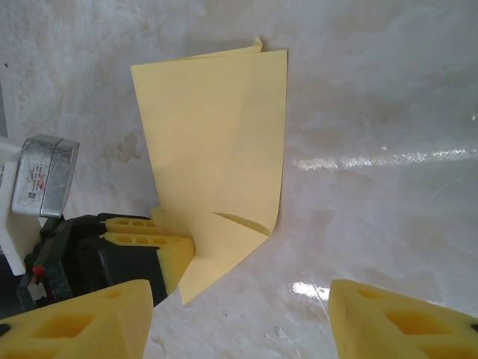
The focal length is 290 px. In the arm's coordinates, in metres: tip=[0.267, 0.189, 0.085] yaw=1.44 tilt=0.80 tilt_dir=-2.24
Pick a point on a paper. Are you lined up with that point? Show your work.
Paper: at (216, 142)
Where the gripper would land, going straight down: (340, 242)
Offset right in the image ≈ -0.085 m
Offset up in the image ≈ 0.054 m
Image right, in the arm's axes = (cos(yaw), sin(yaw)) = (cos(1.44), sin(1.44)) = (0.130, 0.991)
Image up, in the arm's axes = (-sin(yaw), cos(yaw)) = (-0.991, 0.130)
Move = offset right × image right + offset up × image up = -0.085 × (0.130, 0.991) + 0.054 × (-0.991, 0.130) = (-0.065, -0.077) m
Target = tip + move = (0.267, 0.189) + (-0.065, -0.077) = (0.202, 0.112) m
Distance to move = √((-0.065)² + (-0.077)²) = 0.101 m
Lined up (within 0.02 m)? 0.101 ≥ 0.02, so no
